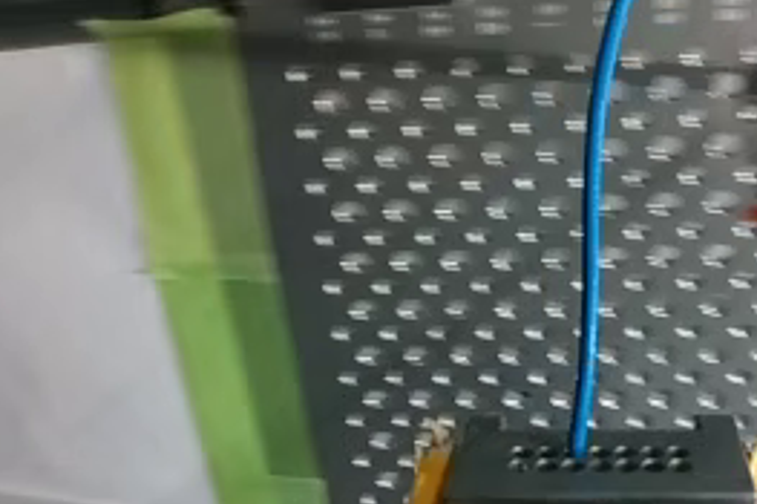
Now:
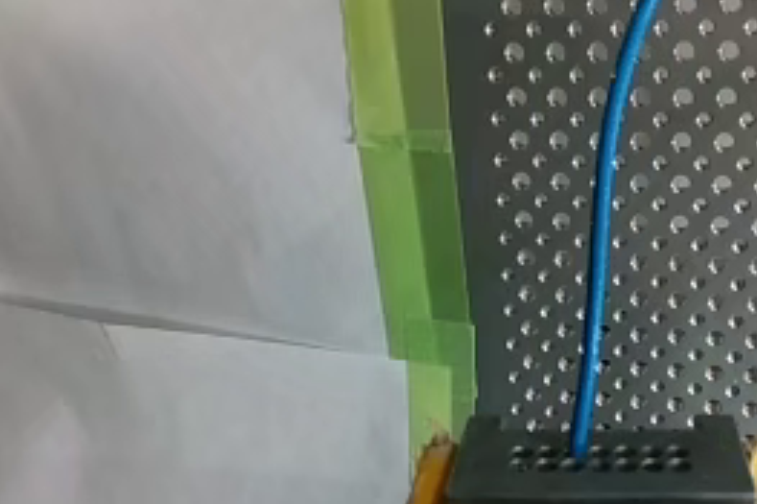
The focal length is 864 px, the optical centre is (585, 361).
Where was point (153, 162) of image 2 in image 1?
out of view
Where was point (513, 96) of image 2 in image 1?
[342, 213]
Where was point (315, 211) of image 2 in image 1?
[108, 355]
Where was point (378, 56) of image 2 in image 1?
[165, 168]
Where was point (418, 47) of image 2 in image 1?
[215, 157]
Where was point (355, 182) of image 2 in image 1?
[154, 320]
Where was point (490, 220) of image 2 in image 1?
[329, 359]
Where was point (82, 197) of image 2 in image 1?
out of view
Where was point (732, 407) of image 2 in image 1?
out of view
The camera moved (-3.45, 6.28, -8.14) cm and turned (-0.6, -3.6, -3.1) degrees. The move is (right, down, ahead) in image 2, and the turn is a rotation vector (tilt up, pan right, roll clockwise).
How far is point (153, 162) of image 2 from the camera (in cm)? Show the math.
In image 1: out of view, so can't triangulate
Estimated depth: about 47.2 cm
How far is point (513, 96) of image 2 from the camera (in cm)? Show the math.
In image 1: (342, 213)
Lens distortion: small
Without the rotation = (342, 213) rotated by (0.6, 3.6, 3.1) degrees = (408, 195)
Parallax in x = 408 - 513 = -105 px
Pixels from centre = 408 - 585 = -177 px
Depth = (focal length * move right - pixels from centre * move ahead) / parallax = (864 * (-3.45) - (-177) * (-8.14)) / (-105) = (-2980.8 - 1440.78) / (-105) = -4421.58 / (-105) = 42.1 cm
